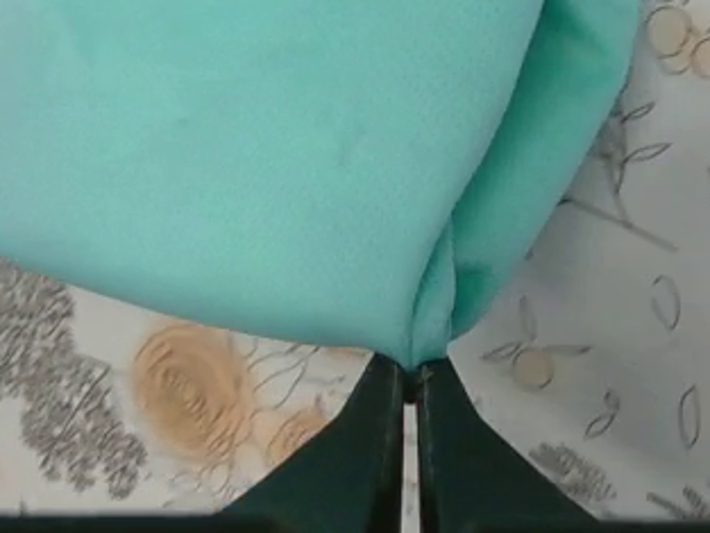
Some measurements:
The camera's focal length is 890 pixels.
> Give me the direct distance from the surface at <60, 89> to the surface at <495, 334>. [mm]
Around 118 mm.
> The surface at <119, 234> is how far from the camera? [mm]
Maybe 203 mm.
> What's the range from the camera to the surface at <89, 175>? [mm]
210 mm or so.
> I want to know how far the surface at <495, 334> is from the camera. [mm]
Approximately 199 mm.
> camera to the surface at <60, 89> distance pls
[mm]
216 mm.
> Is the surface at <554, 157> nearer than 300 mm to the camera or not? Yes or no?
yes
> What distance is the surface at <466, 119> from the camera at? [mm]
It's 166 mm away.
